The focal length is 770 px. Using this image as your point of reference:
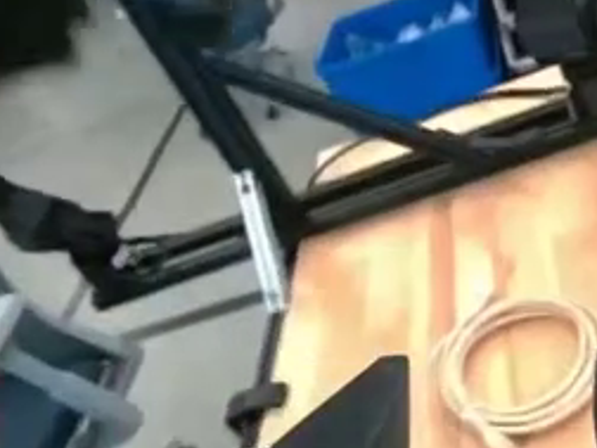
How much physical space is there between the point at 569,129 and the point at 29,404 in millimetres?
1164

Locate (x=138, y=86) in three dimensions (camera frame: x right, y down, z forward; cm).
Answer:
(-89.4, -78.9, 465.6)

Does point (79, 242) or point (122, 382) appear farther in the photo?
point (122, 382)

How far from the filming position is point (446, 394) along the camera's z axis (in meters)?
0.570

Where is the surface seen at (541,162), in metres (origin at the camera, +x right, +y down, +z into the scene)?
(0.250, -0.064, 0.762)

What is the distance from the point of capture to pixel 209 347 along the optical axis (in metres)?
2.352

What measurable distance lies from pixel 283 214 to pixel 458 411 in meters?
0.367

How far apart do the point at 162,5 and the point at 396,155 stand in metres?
0.626

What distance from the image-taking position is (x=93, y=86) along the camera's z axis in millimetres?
4967

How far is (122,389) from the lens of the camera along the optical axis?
61.13 inches

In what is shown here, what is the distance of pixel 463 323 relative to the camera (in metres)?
0.619

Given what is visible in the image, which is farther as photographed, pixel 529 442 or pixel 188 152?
pixel 188 152

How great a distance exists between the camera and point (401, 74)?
2.427 metres

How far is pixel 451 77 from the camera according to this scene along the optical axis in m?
2.383

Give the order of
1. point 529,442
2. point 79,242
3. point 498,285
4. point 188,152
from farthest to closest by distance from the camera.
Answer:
point 188,152
point 79,242
point 498,285
point 529,442

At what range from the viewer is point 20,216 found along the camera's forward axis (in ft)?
2.986

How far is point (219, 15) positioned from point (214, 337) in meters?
2.151

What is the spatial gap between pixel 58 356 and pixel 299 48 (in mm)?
2585

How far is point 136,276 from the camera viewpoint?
0.961 m

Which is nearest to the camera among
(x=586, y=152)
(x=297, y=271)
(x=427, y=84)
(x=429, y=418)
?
(x=429, y=418)

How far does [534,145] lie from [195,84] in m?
0.343

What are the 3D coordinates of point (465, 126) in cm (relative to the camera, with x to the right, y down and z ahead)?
(19.3, -11.2, 86.7)

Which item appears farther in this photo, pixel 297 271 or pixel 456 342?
pixel 297 271
